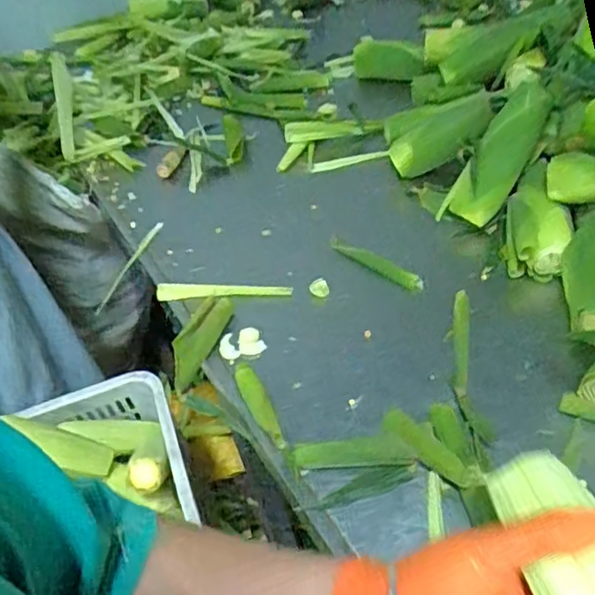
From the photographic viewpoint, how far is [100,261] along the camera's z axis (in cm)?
121.9

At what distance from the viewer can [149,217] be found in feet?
3.396

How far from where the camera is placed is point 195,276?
3.107ft

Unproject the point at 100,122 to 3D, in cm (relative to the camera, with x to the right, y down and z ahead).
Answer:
(-39.8, -35.3, 124.4)

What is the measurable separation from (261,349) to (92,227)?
0.525m

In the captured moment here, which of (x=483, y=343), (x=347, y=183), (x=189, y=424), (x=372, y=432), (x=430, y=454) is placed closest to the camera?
(x=430, y=454)

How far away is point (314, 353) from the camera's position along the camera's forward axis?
2.512 feet

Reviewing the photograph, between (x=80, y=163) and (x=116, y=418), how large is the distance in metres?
0.487

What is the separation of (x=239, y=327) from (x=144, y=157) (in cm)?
49.9

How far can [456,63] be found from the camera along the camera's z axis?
1019 millimetres

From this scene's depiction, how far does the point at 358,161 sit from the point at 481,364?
46.9 cm

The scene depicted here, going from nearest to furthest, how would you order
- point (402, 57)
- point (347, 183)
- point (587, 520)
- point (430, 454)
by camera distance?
1. point (587, 520)
2. point (430, 454)
3. point (347, 183)
4. point (402, 57)

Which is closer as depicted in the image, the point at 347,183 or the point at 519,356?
the point at 519,356

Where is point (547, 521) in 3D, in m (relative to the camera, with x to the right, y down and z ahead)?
(0.136, 0.122, 0.335)

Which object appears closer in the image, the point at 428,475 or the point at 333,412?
the point at 428,475

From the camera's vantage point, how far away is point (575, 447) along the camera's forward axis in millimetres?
626

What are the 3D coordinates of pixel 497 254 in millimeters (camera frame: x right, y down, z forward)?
(269, -58, 830)

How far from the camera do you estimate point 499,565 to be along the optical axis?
0.336m

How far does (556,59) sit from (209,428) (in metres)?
0.994

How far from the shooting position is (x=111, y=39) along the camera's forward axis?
162.5cm

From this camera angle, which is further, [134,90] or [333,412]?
[134,90]

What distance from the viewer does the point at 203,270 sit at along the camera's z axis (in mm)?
935

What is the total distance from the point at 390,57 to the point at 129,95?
1.856 ft
